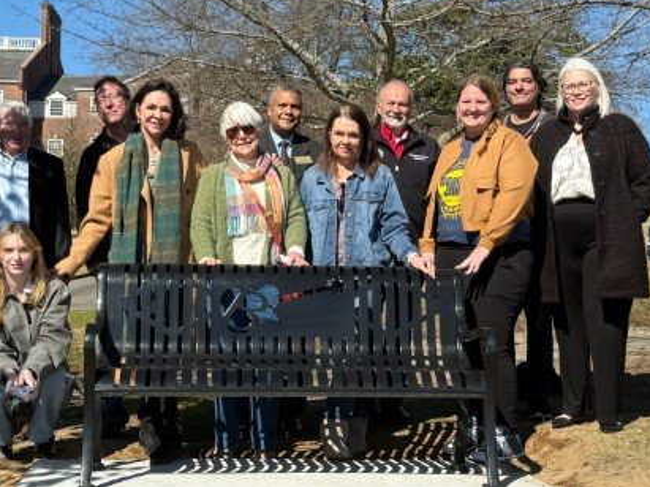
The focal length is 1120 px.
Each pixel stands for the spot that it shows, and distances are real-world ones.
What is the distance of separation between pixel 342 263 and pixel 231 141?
92 cm

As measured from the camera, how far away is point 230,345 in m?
5.85

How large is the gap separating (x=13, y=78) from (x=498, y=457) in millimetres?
74952

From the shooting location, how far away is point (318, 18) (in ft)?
36.7

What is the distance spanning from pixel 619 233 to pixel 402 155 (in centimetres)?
136

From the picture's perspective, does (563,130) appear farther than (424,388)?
Yes

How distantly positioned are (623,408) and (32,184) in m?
3.93

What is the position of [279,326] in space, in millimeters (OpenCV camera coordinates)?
(-241, 437, 5899)

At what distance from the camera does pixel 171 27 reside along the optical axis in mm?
11573

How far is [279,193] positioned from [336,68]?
7035 mm

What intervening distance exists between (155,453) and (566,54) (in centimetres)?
704

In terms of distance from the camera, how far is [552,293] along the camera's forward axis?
21.9 ft

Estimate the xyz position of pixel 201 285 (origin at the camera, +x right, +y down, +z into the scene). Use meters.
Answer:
(-0.65, 0.22, 5.90)

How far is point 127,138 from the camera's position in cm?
653

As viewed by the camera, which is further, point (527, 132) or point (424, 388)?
point (527, 132)

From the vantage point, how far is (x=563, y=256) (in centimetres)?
661

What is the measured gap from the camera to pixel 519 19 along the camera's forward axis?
895cm

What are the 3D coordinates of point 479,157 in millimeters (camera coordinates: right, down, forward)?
(837, -467, 6141)

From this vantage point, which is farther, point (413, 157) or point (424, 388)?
point (413, 157)

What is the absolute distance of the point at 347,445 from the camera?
6.18m

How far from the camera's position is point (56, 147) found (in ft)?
248
